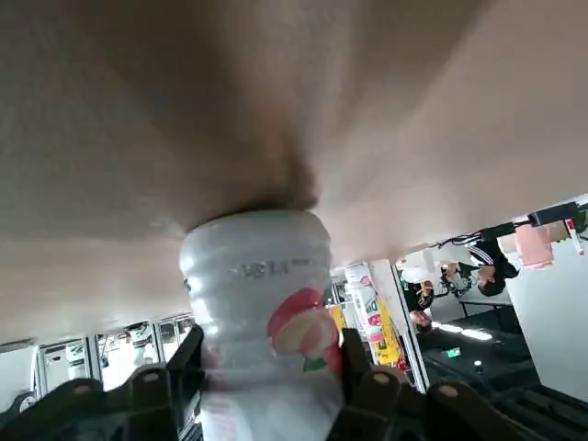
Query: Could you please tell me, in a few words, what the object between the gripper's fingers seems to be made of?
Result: Plastic, it seems
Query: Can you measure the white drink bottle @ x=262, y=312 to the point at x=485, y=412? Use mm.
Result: 66 mm
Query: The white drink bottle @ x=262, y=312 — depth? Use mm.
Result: 112 mm
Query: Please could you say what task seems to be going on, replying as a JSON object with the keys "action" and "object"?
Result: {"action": "grasping or placing", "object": "white bottle with a fruit picture"}
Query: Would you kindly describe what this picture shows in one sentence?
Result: In an upside-down view of a bright indoor space, black gripper fingers are on either side of a white bottle with a pink fruit picture, which is against a plain light brown surface, with people and colourful packaging in the background.
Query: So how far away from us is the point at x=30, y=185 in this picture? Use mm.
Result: 72 mm
